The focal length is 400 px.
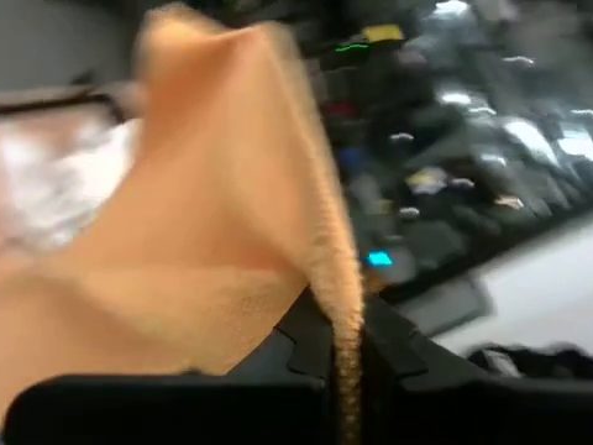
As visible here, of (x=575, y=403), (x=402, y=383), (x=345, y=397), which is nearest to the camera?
(x=575, y=403)

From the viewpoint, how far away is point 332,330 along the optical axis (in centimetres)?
7.7

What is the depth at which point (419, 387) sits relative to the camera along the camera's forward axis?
0.164 feet

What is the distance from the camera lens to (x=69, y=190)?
2.273ft

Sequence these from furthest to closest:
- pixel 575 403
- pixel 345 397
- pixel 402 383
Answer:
pixel 345 397, pixel 402 383, pixel 575 403

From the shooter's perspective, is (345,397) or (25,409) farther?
(345,397)

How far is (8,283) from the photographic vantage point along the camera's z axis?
20.39 inches

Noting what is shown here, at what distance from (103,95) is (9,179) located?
38.0 cm

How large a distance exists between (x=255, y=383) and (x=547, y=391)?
25 mm

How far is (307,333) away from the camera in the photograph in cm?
7.1

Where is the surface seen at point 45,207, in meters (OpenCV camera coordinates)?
(-0.413, -0.025, 0.639)

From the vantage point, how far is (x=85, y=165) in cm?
71.8

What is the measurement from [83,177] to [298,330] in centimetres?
74.8

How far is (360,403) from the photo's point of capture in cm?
7.8

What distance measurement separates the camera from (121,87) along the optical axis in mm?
995

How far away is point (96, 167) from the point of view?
73.6cm

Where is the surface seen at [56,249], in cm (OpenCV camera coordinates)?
(-38.2, 4.2, 61.8)

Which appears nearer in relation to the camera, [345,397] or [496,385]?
[496,385]

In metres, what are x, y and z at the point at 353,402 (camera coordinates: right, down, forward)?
(0.011, 0.036, 0.080)

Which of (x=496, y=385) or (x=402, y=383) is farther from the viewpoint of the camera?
(x=402, y=383)
